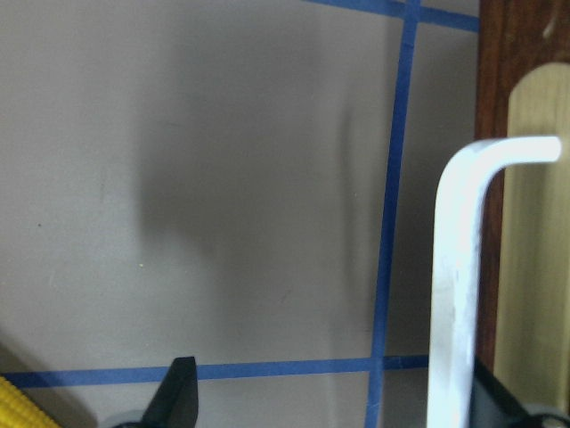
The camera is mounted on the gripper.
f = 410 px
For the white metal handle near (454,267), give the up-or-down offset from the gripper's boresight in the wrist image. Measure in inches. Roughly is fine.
up: 2 inches
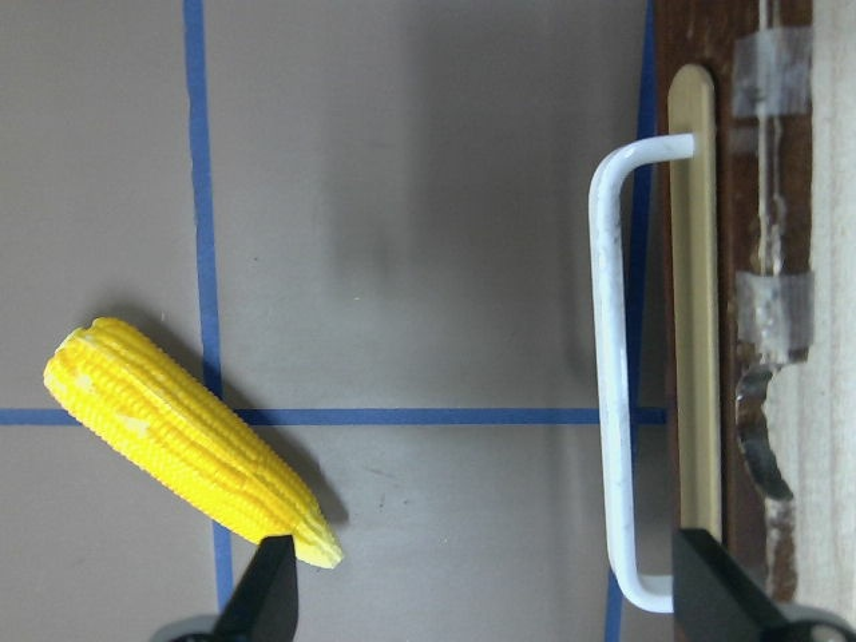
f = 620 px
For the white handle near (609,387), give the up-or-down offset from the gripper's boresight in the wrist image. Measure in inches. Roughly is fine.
up: 1 inch
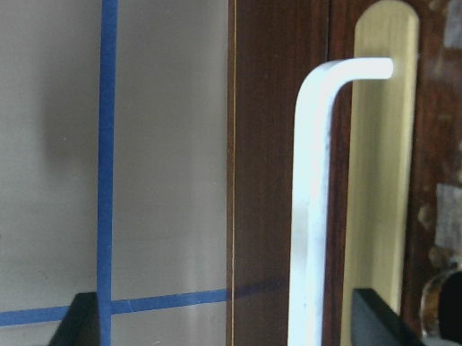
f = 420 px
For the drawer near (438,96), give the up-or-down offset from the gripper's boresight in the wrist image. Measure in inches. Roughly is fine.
up: 3 inches
